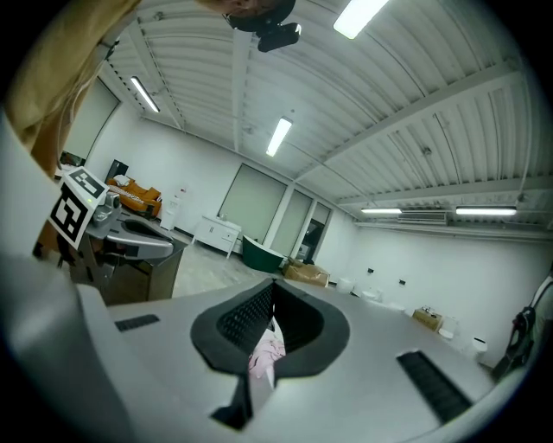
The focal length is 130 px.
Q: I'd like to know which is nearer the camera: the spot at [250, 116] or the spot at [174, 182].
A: the spot at [250, 116]
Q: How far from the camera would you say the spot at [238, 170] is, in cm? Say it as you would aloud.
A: three hundred fifty-nine centimetres
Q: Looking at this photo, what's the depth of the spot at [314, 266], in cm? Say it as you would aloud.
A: three hundred one centimetres
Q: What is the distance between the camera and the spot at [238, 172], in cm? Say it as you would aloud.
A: three hundred sixty-two centimetres
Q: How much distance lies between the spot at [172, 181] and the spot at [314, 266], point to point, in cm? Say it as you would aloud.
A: four hundred forty-seven centimetres
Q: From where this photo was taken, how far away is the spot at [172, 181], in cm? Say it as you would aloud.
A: three hundred seven centimetres
